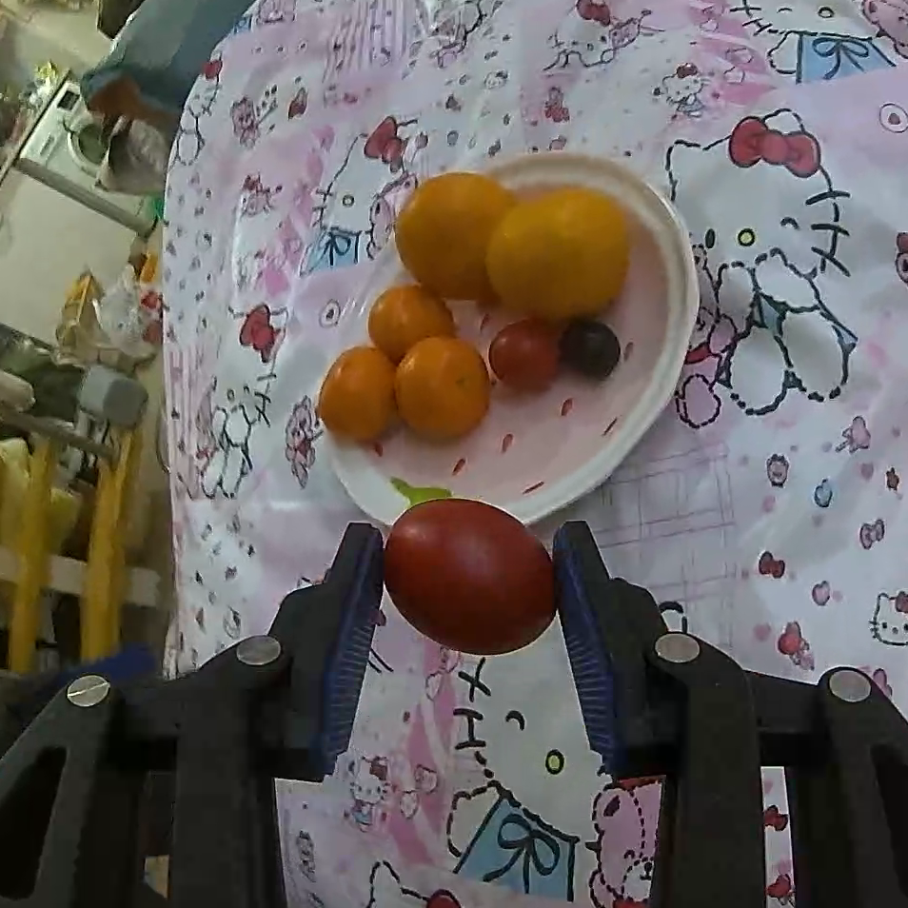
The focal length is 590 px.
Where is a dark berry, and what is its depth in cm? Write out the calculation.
Pixel: (588, 345)
Edge pixels: (560, 350), (621, 350)
Size in pixels = 621 − 560 = 61 px
Real size ≈ 2.5 cm
Distance from the camera = focal length × real size / size in pixels = 590 × 2.5 / 61 = 24.2 cm
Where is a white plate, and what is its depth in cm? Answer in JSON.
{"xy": [657, 254], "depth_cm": 23.2}
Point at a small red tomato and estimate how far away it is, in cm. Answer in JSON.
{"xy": [525, 353], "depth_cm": 24.5}
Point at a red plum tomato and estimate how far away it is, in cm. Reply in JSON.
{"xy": [469, 588], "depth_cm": 10.9}
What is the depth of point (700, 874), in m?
0.040
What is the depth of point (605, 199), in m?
0.233
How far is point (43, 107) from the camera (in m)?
1.960
